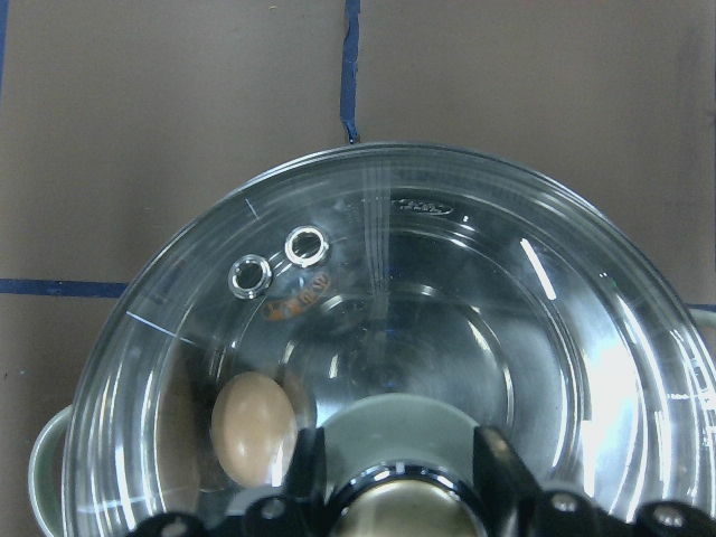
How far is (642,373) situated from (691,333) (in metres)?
0.026

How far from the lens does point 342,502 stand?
0.135 metres

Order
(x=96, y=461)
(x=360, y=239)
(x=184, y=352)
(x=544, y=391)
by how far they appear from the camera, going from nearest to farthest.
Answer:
(x=96, y=461)
(x=184, y=352)
(x=360, y=239)
(x=544, y=391)

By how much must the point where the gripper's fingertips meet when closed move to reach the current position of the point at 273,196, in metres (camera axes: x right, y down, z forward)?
(-0.047, -0.088, 0.048)

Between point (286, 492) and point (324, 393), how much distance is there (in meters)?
0.168

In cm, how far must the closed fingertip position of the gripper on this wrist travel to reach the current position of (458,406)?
13.7

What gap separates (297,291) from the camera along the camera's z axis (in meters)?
0.259

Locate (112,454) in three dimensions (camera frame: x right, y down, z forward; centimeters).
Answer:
(-9.8, 7.3, 19.9)

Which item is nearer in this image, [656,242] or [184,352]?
[184,352]

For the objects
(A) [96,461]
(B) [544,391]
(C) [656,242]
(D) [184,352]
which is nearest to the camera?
(A) [96,461]

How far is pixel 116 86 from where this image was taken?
1.138 feet

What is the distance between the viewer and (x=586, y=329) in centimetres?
23.5

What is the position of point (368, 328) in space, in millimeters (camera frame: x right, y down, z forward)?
(2, 35, 288)

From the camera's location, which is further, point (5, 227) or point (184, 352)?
point (5, 227)

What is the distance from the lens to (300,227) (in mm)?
224

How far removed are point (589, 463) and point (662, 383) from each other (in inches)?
2.40

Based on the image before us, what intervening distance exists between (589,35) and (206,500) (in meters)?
0.350

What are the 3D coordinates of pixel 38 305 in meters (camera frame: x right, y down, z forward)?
(-0.216, 0.027, 0.341)

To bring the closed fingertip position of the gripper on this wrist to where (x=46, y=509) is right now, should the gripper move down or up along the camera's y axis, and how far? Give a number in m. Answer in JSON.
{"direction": "down", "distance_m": 0.042}

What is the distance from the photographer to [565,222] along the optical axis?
0.209 meters

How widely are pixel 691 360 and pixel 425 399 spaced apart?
109 millimetres

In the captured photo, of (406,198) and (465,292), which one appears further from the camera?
(465,292)

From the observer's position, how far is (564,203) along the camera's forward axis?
0.672 ft

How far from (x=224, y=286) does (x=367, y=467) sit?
0.363ft

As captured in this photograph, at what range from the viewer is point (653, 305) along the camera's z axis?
7.85 inches

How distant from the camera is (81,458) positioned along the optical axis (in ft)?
0.634

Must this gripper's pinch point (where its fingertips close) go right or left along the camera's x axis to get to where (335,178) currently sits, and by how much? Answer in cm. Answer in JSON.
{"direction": "left", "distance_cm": 2.3}
